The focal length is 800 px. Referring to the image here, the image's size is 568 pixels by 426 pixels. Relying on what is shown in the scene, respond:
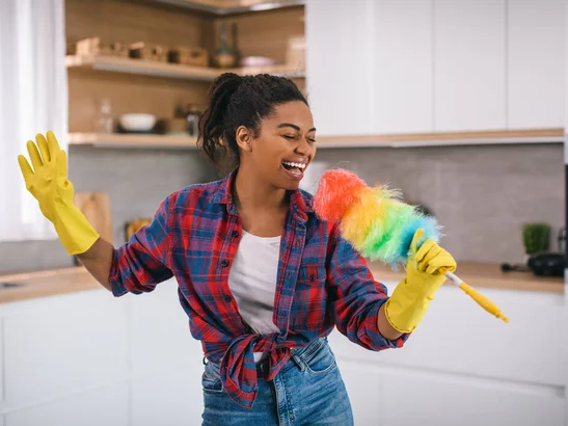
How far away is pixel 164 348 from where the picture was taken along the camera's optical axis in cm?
347

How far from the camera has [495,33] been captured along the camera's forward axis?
3.37 metres

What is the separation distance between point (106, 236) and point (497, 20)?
2.03 metres

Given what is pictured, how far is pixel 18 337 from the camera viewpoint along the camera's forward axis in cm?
283

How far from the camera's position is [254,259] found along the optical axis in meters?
1.69

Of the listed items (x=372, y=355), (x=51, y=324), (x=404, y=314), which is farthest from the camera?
(x=372, y=355)

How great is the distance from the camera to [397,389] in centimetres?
339

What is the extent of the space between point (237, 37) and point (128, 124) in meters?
1.00

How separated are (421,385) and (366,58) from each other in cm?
149

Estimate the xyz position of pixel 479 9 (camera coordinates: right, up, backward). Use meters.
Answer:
(0.83, 0.86, -3.41)

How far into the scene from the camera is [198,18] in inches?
178

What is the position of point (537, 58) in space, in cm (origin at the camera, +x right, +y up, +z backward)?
(104, 63, -327)

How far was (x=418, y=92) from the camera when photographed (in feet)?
11.7

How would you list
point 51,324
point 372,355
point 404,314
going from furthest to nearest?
point 372,355
point 51,324
point 404,314

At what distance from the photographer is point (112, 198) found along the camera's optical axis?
404 centimetres

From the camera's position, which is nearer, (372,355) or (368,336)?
(368,336)

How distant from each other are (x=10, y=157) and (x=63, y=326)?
0.88 m

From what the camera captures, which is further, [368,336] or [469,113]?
[469,113]

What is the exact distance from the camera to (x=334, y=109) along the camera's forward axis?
3.80 m

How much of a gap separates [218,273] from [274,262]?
119mm

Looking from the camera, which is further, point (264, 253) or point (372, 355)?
point (372, 355)

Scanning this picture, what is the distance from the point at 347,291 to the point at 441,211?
247cm

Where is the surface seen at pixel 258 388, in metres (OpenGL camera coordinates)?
(-0.05, -0.36, -1.63)
